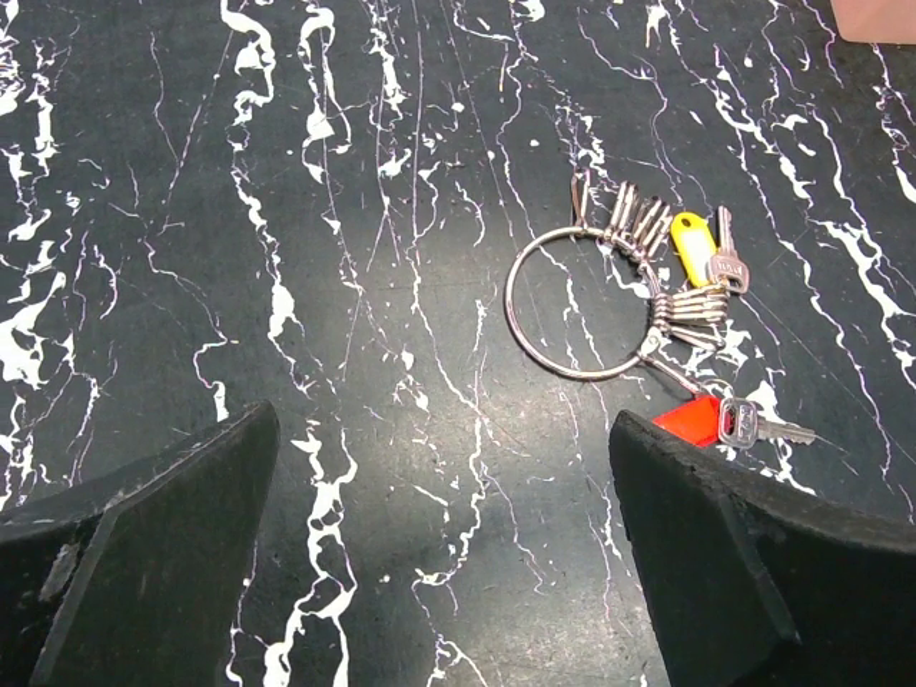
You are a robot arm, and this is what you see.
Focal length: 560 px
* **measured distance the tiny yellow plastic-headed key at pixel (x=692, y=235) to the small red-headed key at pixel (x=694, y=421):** 10.3 cm.
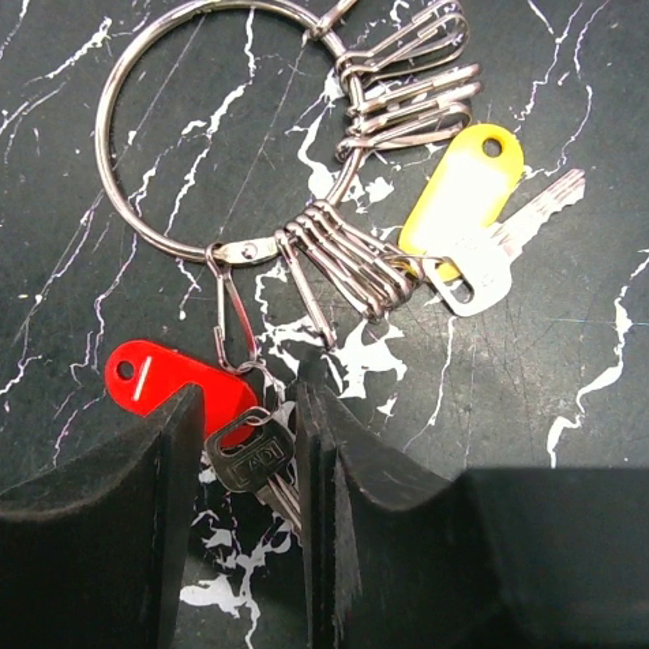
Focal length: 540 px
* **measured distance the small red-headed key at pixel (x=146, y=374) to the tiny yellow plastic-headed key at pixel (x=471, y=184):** 11.0 cm.
